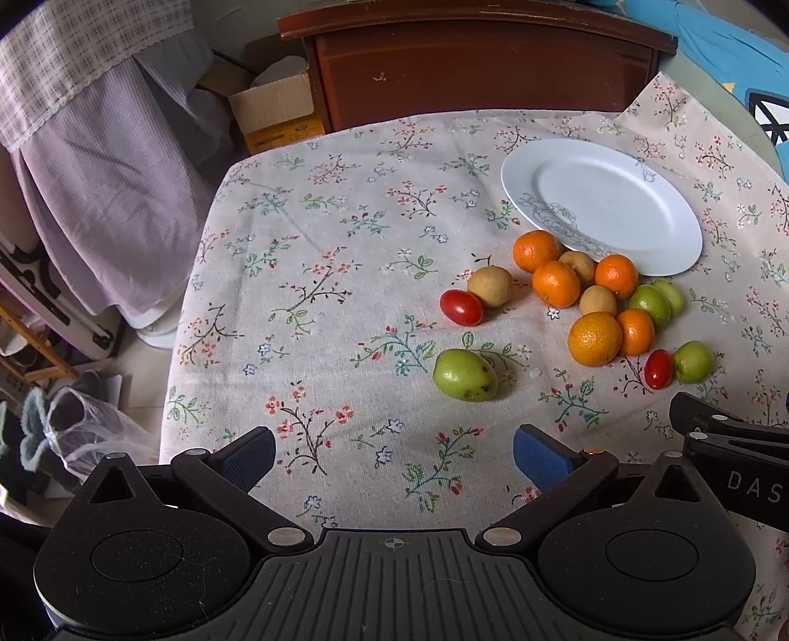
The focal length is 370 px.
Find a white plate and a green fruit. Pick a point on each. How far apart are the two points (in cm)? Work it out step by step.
White plate: pixel (598, 198), depth ≈ 29.2 cm
Green fruit: pixel (464, 374), depth ≈ 19.2 cm
Difference in the image plane ≈ 21.8 cm
Depth difference = 29.2 - 19.2 = 10.0 cm
Total distance = sqrt(difference in the image plane^2 + depth difference^2) = sqrt(21.8^2 + 10.0^2) = 24.0 cm
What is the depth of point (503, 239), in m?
0.272
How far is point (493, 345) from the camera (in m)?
0.224
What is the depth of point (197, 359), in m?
0.234
